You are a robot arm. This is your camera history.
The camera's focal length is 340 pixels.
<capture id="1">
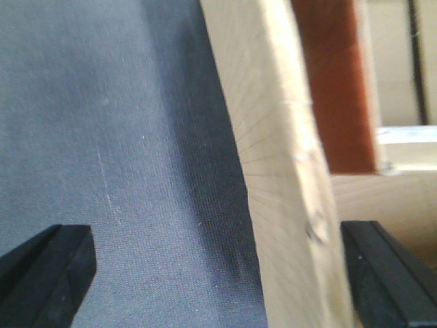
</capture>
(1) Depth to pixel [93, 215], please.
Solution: 273mm
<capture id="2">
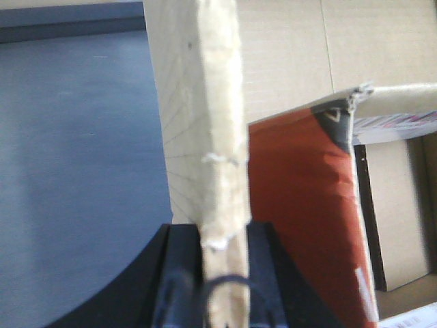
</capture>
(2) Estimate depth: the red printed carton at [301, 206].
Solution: 152mm
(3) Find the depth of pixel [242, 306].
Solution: 76mm
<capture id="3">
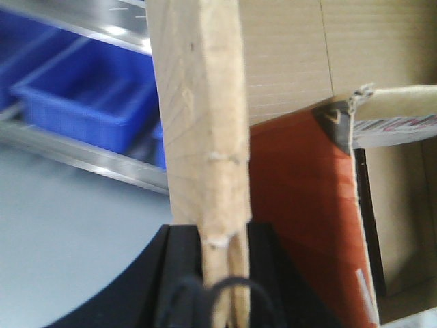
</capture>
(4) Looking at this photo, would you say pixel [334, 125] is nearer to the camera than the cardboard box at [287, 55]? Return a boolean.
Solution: true
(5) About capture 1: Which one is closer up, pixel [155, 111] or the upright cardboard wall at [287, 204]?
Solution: the upright cardboard wall at [287, 204]
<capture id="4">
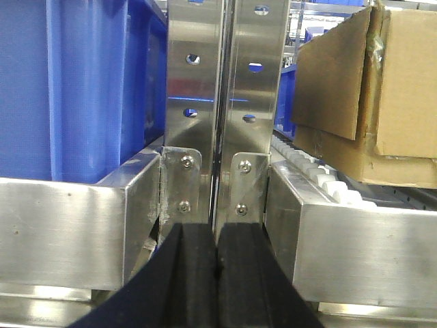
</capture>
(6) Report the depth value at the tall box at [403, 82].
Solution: 336mm
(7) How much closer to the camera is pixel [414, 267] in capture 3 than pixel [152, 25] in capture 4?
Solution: 80mm
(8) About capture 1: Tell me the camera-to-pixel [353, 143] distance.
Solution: 153mm
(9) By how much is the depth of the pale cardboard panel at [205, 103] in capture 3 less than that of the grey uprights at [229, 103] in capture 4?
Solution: 239mm
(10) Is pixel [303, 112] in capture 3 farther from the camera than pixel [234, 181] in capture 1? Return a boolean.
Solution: false
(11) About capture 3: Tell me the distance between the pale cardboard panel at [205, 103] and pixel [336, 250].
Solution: 86mm
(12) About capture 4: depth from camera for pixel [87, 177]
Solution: 254mm
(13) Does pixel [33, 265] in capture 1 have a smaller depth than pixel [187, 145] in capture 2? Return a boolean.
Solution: true
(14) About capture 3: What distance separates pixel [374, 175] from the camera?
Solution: 300mm
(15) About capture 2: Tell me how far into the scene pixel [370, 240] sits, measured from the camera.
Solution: 298mm
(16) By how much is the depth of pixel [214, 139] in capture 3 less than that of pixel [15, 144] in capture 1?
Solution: 192mm
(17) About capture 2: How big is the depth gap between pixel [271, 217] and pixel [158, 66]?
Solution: 28mm
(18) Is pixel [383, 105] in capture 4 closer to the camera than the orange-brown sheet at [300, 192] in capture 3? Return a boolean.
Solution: false
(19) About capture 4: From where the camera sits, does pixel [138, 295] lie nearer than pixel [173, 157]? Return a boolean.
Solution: true
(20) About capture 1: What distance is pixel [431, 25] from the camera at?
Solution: 280mm
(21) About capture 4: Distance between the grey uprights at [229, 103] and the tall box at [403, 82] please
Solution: 174mm
